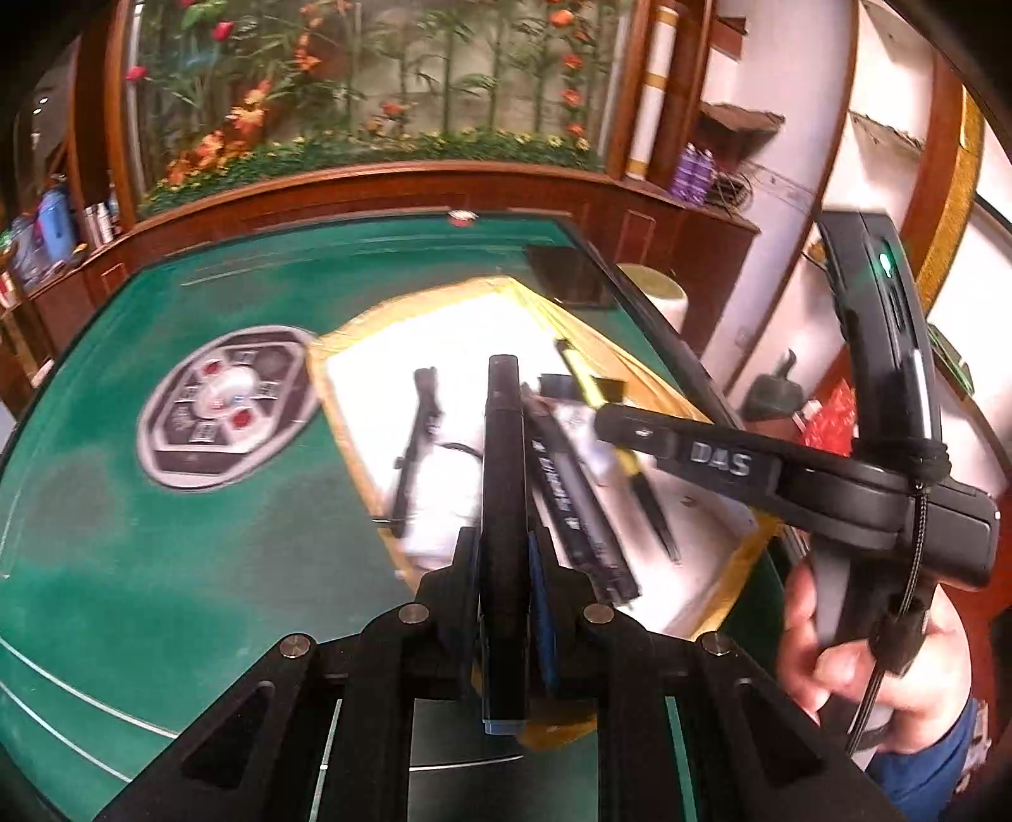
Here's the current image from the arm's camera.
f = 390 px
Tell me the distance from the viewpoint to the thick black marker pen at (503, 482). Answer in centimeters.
The depth is 12.9 cm.

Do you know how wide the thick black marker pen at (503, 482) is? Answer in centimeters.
I'd put it at 1.5 cm.

